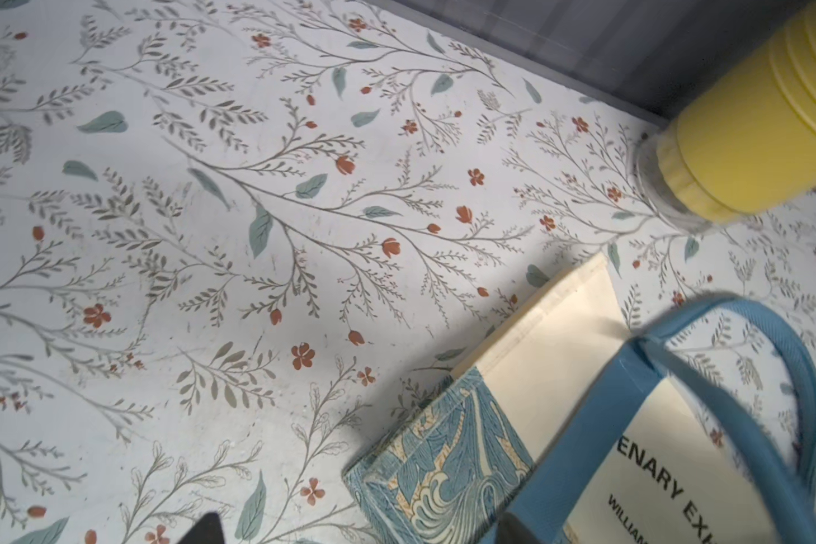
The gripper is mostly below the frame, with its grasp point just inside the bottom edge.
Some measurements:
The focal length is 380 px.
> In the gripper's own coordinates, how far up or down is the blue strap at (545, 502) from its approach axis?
down by 11.7 centimeters
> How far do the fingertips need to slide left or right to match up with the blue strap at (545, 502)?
right by 11.9 centimeters
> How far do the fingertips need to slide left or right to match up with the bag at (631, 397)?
right by 20.9 centimeters
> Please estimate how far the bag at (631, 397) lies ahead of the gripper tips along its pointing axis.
16.8 centimeters
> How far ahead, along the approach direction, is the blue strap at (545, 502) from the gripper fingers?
10.1 centimeters
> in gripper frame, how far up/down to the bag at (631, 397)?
down by 9.2 centimeters
